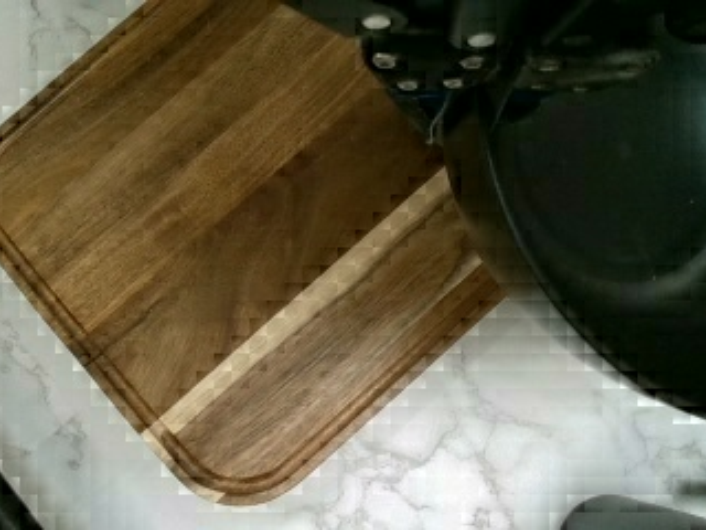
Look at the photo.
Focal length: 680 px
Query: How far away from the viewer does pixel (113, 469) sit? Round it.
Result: 44 cm.
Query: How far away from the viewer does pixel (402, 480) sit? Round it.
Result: 44 cm.
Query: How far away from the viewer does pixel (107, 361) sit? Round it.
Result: 44 cm.
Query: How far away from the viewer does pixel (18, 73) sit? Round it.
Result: 46 cm.
